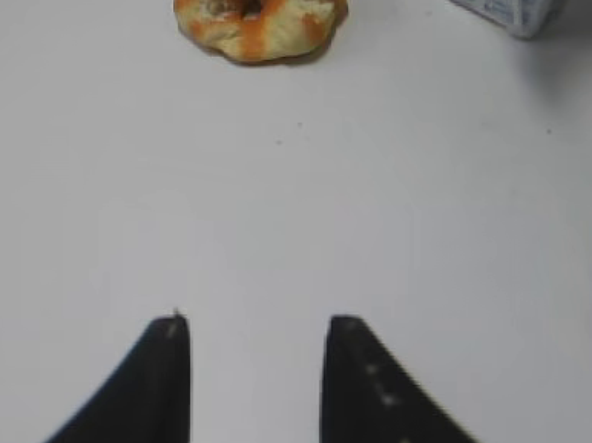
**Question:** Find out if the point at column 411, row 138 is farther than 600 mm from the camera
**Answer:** no

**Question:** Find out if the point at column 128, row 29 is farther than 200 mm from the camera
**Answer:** yes

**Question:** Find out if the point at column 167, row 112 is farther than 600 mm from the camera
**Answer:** no

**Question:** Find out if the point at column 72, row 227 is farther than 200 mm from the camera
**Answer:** yes

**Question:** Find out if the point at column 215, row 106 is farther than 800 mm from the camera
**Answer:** no

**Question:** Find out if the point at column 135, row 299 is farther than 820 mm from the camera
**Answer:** no

